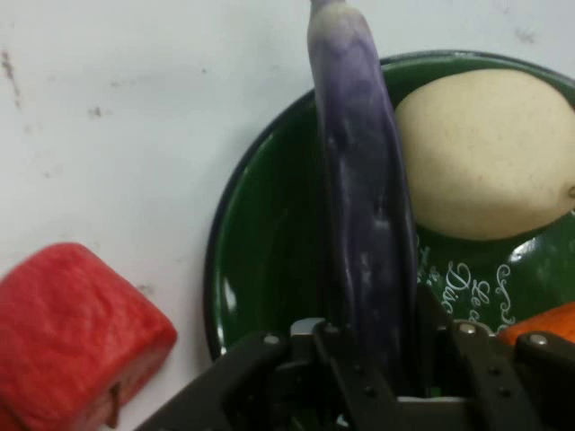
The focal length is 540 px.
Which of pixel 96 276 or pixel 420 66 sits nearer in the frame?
pixel 96 276

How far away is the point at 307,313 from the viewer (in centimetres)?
25.3

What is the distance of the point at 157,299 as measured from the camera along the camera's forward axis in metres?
0.262

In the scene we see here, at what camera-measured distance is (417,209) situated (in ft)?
0.766

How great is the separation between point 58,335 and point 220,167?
0.119m

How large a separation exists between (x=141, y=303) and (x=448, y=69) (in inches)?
6.94

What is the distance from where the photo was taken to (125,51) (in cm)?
30.4

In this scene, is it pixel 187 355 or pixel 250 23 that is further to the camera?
pixel 250 23

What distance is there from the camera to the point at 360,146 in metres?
0.166

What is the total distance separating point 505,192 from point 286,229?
0.098 meters

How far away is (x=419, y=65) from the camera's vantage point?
0.260 meters

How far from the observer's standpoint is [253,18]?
1.014 feet

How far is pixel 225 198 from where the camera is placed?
0.243 meters

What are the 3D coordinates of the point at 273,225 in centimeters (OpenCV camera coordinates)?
(-0.7, 0.5, 25.6)

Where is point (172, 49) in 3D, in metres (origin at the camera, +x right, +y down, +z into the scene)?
(-0.064, -0.092, 0.304)

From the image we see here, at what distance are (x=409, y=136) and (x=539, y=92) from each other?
0.054 m

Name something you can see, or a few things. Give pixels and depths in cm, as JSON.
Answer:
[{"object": "purple eggplant", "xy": [364, 225], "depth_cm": 16.4}]

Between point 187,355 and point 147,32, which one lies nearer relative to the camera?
point 187,355
